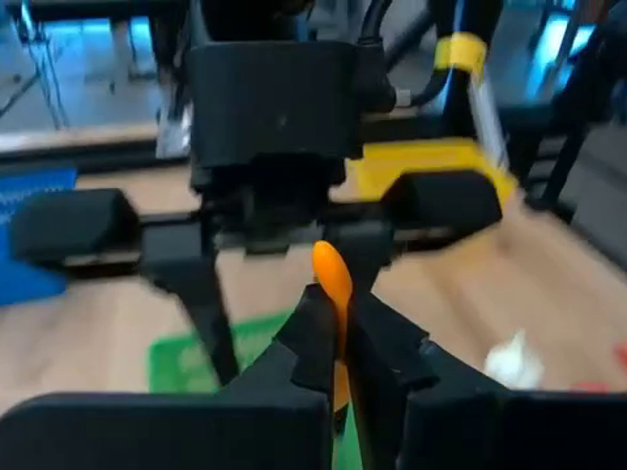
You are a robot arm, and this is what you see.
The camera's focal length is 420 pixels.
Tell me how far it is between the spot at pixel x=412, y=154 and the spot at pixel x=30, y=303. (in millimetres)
Best guess: 429 mm.
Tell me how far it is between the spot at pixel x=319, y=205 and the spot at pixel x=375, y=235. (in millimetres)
Best guess: 26 mm.
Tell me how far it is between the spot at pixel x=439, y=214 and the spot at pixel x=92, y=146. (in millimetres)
Best guess: 583 mm.
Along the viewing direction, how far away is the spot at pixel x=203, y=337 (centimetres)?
Somewhere near 16.3 cm.
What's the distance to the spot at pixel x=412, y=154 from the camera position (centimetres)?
Estimated at 51.3 cm.
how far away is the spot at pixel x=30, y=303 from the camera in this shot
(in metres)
Looks like 0.366 m.
